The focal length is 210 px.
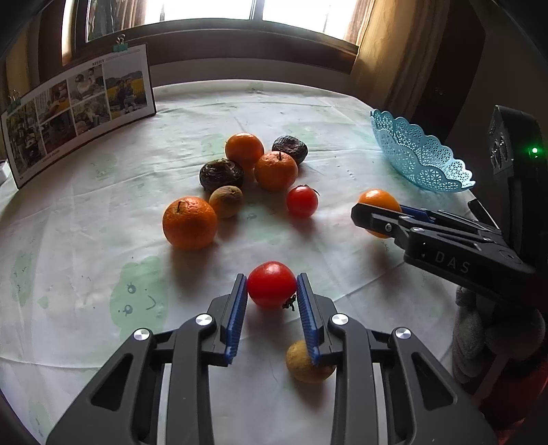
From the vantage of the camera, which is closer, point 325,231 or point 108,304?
point 108,304

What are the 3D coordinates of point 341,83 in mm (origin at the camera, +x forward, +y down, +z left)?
(777, -669, -326)

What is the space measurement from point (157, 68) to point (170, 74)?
0.055m

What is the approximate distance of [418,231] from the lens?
0.295 ft

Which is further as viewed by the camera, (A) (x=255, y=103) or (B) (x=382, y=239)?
(A) (x=255, y=103)

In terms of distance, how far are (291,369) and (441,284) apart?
0.580ft

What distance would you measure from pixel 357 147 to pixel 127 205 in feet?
1.056

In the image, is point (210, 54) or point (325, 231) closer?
point (325, 231)

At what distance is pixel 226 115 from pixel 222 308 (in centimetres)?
30.9

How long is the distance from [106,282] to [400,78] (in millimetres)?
1128

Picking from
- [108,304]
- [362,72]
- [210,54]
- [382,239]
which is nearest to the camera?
[108,304]

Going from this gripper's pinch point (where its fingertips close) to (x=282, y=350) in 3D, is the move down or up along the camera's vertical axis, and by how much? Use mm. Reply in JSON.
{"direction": "down", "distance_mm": 40}

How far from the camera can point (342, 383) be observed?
0.152 ft

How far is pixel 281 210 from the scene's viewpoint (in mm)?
184

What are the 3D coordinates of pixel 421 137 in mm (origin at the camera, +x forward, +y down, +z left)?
(326, -185, -309)

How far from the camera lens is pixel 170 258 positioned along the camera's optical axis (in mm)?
136

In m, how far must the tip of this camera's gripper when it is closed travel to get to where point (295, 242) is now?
0.045

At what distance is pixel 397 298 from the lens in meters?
0.143

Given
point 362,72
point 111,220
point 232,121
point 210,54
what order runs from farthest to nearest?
1. point 362,72
2. point 210,54
3. point 232,121
4. point 111,220

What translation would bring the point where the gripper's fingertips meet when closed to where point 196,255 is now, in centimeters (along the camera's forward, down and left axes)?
(1.2, -1.4, 5.3)

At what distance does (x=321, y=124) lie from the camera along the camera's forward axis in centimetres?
33.4

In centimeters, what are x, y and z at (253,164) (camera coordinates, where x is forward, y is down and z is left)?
(20.2, -6.1, 1.8)

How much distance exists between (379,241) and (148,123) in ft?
1.165

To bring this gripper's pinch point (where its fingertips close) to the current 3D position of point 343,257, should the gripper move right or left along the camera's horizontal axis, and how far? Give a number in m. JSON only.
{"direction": "right", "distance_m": 0.058}

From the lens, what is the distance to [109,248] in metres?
0.130

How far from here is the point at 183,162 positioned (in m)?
0.209

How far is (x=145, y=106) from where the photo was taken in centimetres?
27.0
